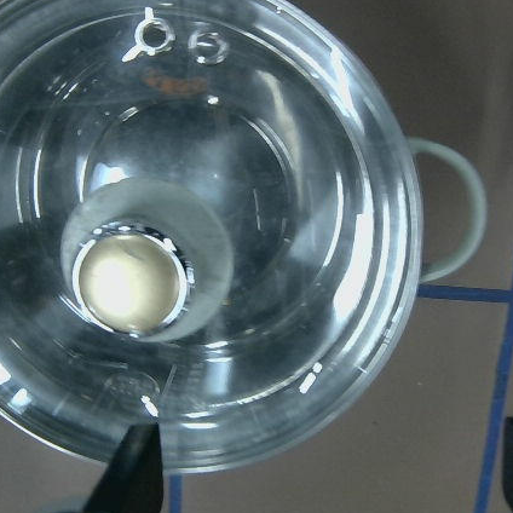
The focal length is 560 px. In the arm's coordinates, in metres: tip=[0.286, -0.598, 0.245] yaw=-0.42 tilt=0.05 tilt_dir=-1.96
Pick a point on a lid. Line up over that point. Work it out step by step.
Lid: pixel (159, 190)
Going straight down, the gripper lands at: (306, 276)
Error right in the image ≈ -0.061 m
Error up in the image ≈ 0.064 m
Image right, in the arm's axes = (cos(yaw), sin(yaw)) = (cos(-0.42), sin(-0.42)) = (0.913, -0.408)
Image up, in the arm's axes = (-sin(yaw), cos(yaw)) = (0.408, 0.913)
Move = error right × image right + error up × image up = -0.061 × (0.913, -0.408) + 0.064 × (0.408, 0.913) = (-0.030, 0.083) m
Target = tip + move = (0.286, -0.598) + (-0.030, 0.083) = (0.256, -0.515) m
Length of the move = √((-0.030)² + 0.083²) = 0.088 m
Lined up before moving (within 0.02 m)? 0.088 ≥ 0.02, so no
